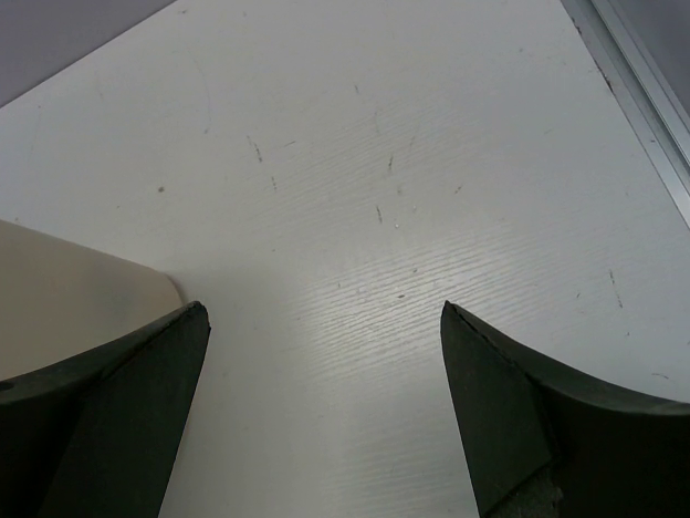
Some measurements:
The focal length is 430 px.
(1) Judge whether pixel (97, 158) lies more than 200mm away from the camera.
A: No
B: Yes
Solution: B
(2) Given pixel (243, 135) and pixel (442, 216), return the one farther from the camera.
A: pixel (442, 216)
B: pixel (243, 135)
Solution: B
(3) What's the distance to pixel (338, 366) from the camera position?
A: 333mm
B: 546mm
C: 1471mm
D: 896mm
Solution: A
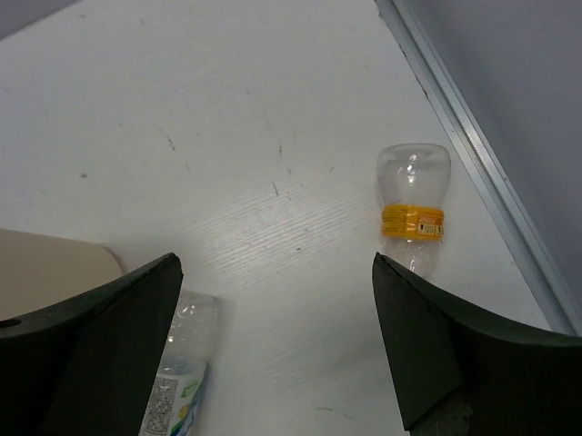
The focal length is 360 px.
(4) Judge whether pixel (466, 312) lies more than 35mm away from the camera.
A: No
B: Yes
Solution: B
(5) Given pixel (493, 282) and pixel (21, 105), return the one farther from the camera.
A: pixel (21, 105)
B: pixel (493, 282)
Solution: A
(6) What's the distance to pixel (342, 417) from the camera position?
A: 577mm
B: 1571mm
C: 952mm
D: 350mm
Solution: D
